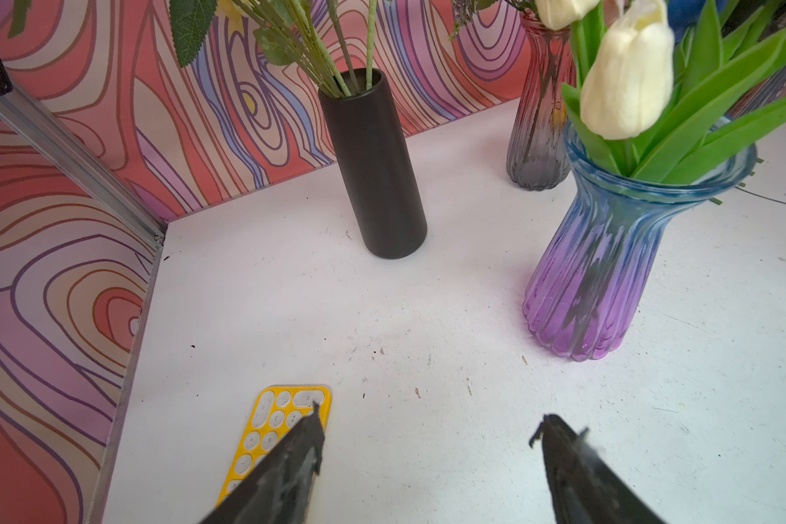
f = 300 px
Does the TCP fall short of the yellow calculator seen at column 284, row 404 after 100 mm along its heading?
yes
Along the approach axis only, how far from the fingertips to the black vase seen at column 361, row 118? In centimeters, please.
26.3 cm
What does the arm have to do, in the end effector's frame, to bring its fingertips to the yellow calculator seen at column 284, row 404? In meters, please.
left 0.158 m / down 0.189 m / forward 0.167 m
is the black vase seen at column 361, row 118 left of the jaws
yes
